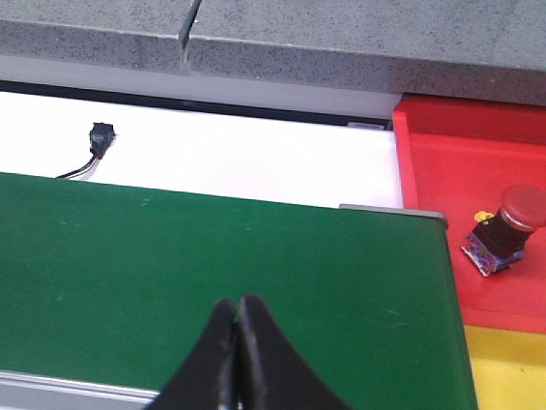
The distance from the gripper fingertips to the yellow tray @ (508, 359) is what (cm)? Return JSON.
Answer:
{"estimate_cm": 31.5}
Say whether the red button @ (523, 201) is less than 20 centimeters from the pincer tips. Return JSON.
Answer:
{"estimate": false}
